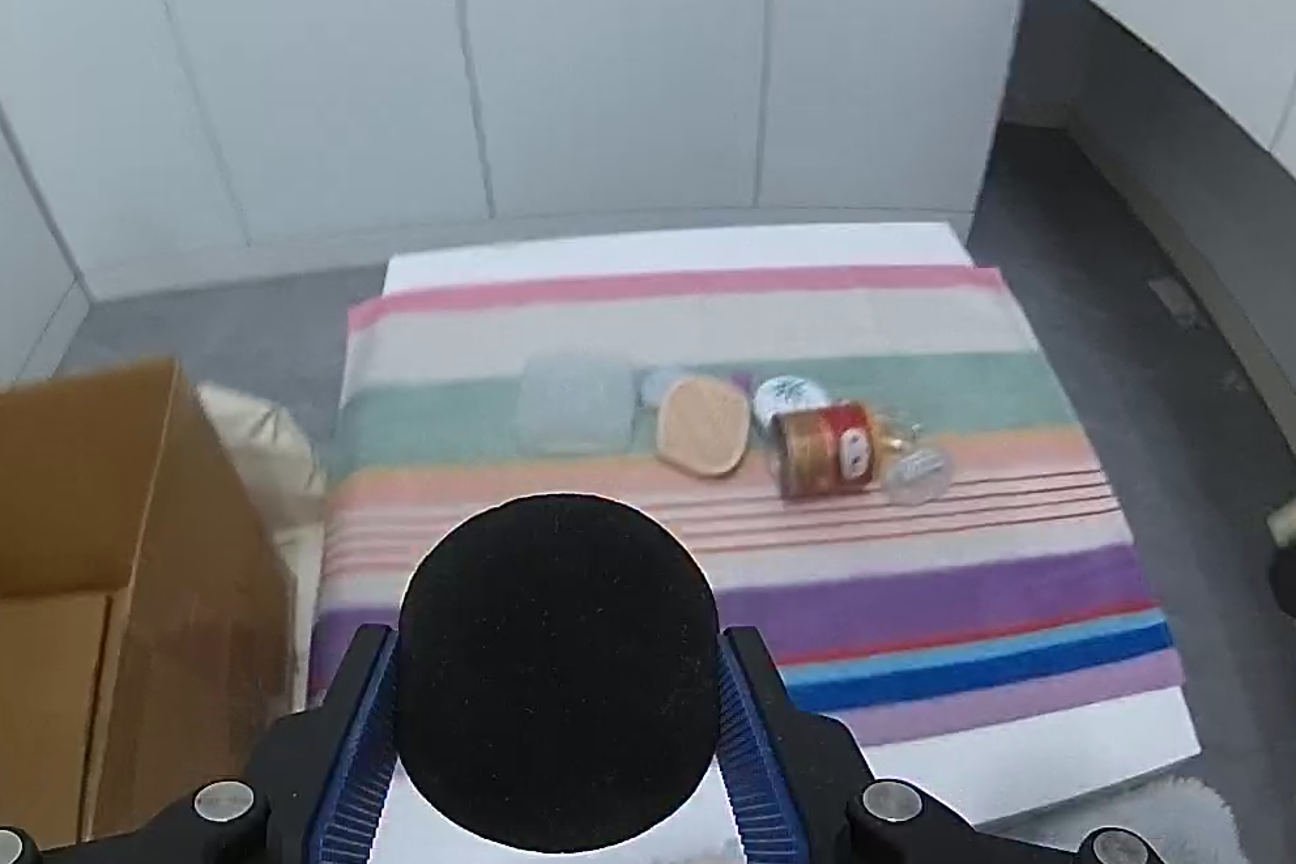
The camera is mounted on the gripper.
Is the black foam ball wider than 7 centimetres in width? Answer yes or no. no
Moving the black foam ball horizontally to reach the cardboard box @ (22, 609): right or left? left
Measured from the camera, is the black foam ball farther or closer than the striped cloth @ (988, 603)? closer
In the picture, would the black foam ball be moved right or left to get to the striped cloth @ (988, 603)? right
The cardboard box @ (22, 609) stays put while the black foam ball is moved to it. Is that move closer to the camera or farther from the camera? farther
